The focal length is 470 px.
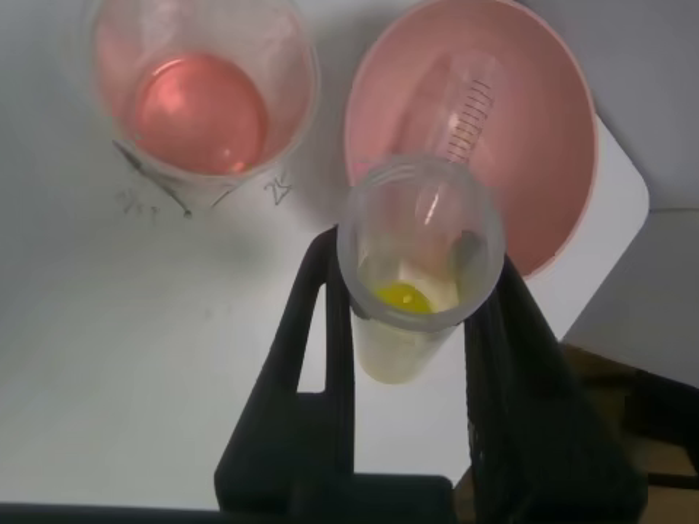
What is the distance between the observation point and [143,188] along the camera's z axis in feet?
0.85

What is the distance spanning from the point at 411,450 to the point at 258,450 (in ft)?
0.92

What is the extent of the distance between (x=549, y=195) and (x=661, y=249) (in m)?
0.23

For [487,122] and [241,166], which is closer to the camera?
[241,166]

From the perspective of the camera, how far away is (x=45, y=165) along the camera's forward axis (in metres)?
0.24

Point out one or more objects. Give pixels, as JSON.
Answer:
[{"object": "empty clear tube", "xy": [463, 101]}]

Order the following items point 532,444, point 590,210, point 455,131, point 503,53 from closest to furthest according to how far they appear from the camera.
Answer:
point 532,444, point 503,53, point 455,131, point 590,210

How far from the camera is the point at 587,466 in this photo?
67mm

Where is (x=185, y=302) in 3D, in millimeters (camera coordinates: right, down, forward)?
(-93, 23, 271)

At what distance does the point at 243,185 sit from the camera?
27.5cm

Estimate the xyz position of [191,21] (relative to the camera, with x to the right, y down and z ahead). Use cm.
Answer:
(-8.5, -13.1, 25.9)

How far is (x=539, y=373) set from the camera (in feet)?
0.27

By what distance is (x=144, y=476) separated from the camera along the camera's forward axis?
0.27 metres

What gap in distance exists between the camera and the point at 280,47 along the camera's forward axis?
274 millimetres

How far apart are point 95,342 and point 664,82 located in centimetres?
37.3

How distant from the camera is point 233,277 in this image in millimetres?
278

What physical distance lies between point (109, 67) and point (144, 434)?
20.0 centimetres

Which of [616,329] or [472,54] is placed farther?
[616,329]
